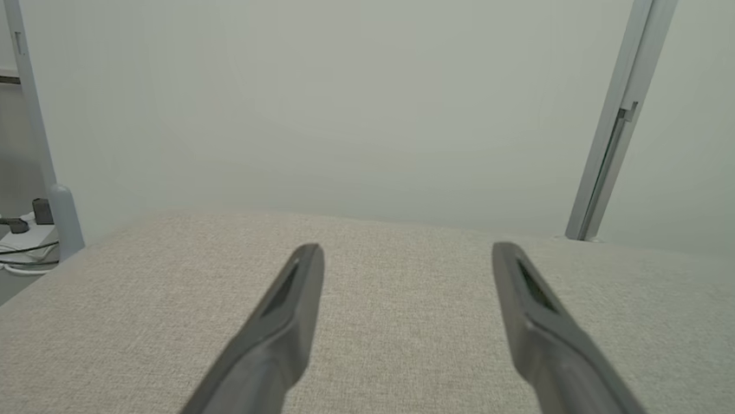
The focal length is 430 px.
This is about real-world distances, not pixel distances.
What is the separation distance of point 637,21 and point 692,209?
14.97 inches

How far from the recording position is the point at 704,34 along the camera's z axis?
618 mm

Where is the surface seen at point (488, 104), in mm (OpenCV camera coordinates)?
(202, -171, 695)

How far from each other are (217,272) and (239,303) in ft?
0.184

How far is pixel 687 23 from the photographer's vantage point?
0.615 meters

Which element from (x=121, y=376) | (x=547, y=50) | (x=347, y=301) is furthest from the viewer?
(x=547, y=50)

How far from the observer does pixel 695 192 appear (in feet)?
2.403

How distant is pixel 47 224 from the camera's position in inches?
52.10

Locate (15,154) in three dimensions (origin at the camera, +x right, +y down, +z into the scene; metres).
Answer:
(-1.502, -0.228, 1.948)

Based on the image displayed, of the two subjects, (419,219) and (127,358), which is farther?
(419,219)

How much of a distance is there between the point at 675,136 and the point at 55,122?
3.556 feet

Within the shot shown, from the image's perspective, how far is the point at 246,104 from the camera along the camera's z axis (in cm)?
73.4

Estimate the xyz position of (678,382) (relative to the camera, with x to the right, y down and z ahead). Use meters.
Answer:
(0.211, 0.120, 0.268)

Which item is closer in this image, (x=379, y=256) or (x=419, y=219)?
(x=379, y=256)

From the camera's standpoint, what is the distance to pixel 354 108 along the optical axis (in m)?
0.720

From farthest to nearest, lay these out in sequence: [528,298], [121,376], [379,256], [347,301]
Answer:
[379,256] → [347,301] → [121,376] → [528,298]

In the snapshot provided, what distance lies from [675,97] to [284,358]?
0.824m

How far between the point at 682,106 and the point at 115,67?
94.9 centimetres

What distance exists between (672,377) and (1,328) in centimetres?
46.9

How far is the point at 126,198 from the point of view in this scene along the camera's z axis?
0.839 m

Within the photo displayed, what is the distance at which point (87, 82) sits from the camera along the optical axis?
2.433 feet

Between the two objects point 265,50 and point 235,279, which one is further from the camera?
point 265,50

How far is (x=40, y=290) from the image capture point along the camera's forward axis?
1.195 feet
